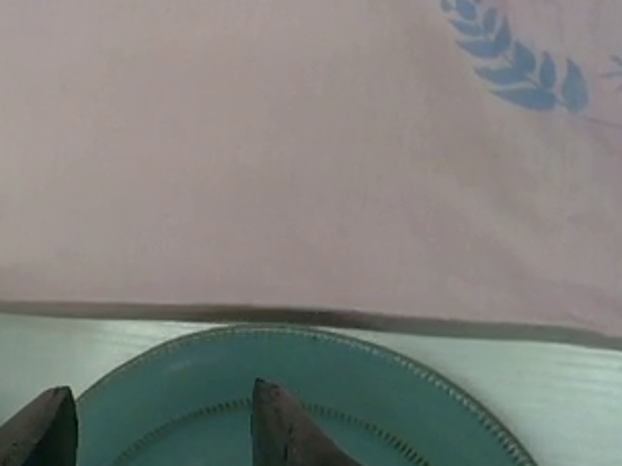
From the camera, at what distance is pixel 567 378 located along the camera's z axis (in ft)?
0.98

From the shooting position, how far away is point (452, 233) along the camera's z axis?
0.31 m

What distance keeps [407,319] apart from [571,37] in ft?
0.39

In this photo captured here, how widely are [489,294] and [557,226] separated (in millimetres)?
33

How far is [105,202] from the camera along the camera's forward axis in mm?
346

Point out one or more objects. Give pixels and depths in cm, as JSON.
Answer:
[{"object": "pink cloth", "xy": [187, 66], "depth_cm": 35.1}]

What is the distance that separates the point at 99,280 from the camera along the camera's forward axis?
34.0 cm

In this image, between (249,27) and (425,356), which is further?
(249,27)

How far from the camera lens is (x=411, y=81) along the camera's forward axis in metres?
0.33

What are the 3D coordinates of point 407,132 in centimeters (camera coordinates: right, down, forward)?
(3.6, -3.8, 32.5)

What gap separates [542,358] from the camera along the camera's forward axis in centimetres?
30.0

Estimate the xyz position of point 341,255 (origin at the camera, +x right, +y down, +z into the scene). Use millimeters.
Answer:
(11, 9, 319)

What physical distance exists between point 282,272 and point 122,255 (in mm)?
71

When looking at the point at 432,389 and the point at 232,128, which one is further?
the point at 232,128

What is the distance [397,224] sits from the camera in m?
0.32

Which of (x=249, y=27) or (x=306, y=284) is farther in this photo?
(x=249, y=27)

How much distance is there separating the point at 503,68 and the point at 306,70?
0.07 meters

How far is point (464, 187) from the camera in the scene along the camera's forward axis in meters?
0.32
